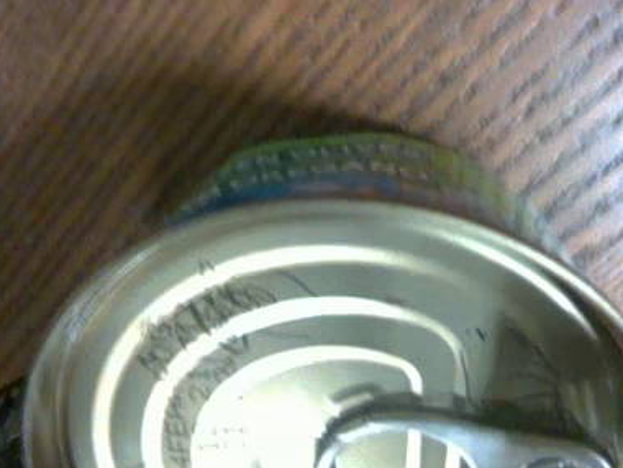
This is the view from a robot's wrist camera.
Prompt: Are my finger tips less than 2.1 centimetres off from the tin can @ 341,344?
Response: No.

